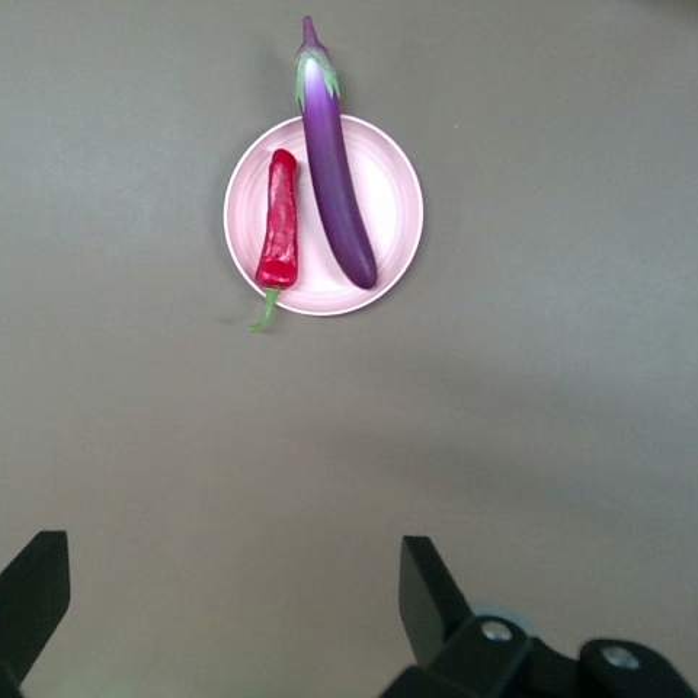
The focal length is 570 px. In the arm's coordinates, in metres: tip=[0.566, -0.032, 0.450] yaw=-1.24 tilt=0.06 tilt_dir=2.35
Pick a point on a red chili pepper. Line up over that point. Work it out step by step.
Red chili pepper: at (277, 269)
Spot straight below the gripper: (284, 364)
Offset right in the image ≈ -0.004 m
Offset up in the image ≈ 0.101 m
Image right, in the arm's axes = (cos(yaw), sin(yaw)) = (cos(-1.24), sin(-1.24)) = (0.325, -0.946)
Image up, in the arm's axes = (-sin(yaw), cos(yaw)) = (0.946, 0.325)
Move = offset right * image right + offset up * image up = -0.004 * (0.325, -0.946) + 0.101 * (0.946, 0.325) = (0.094, 0.037) m
New position = tip + move = (0.566, -0.032) + (0.094, 0.037) = (0.660, 0.005) m
Length of the move = sqrt(0.094^2 + 0.037^2) = 0.101 m
Lined up to begin with (within 0.02 m)? 0.101 >= 0.02, so no
